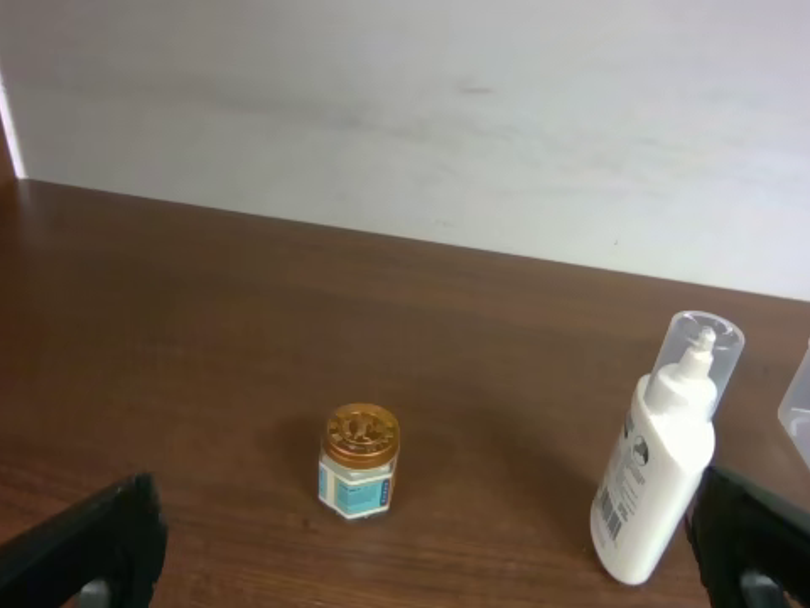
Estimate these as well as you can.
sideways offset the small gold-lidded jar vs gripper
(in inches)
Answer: left: 1.4 inches
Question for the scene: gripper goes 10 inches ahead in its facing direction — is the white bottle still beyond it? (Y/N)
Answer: N
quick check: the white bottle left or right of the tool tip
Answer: right
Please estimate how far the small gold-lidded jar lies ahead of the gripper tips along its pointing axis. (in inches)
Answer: roughly 5.4 inches
